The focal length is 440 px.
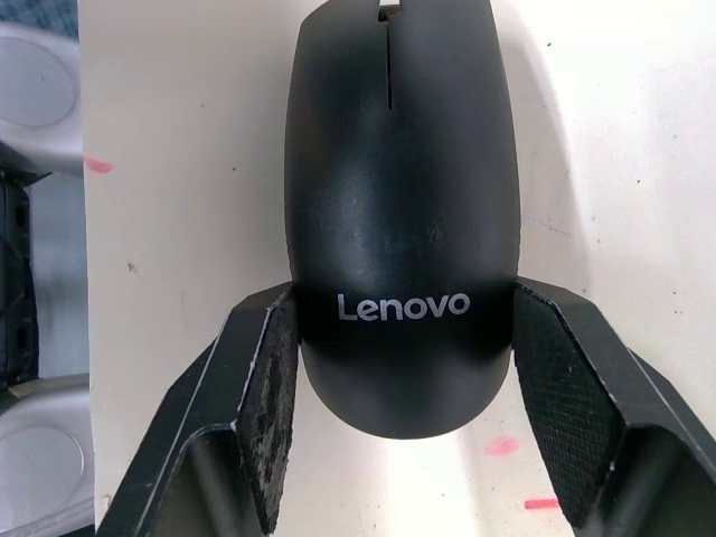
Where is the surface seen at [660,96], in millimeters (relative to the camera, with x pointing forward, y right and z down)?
(125, 86, -49)

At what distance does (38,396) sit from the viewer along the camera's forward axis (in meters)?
0.275

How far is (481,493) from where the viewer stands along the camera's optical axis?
0.127 metres

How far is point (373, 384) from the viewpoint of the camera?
0.291ft

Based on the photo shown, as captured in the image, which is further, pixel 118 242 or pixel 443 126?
pixel 118 242

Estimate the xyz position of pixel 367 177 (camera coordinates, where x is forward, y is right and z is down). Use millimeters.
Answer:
(86, 1, -17)

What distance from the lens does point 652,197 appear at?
0.124 m

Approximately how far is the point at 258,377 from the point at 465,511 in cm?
9.4

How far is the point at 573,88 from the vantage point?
0.127 meters

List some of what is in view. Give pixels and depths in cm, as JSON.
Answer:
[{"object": "mouse cover", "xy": [397, 168], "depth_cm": 8.5}]

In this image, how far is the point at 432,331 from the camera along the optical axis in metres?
0.084

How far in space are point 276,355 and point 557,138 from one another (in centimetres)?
10.2

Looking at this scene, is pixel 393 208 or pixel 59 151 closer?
pixel 393 208

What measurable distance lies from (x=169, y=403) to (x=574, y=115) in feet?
0.415

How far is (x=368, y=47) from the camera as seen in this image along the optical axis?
91 mm

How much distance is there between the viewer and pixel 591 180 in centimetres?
12.5

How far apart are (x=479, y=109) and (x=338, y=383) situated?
6.4 cm
